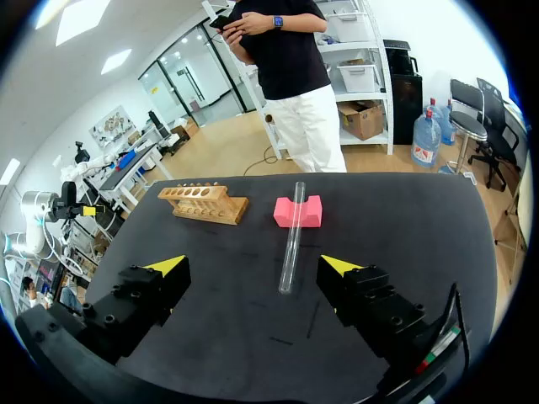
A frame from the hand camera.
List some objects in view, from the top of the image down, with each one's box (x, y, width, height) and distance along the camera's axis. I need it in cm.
- white plastic bin: [338, 64, 39, 29], 94.4 cm
- cardboard box: [338, 101, 45, 40], 115.9 cm
- cardboard box: [185, 117, 14, 20], 376.8 cm
- cardboard box: [171, 125, 18, 12], 359.3 cm
- glass test tube: [279, 182, 27, 113], 28.3 cm
- wooden test tube rack: [157, 183, 91, 42], 40.0 cm
- pink block: [274, 195, 49, 33], 28.2 cm

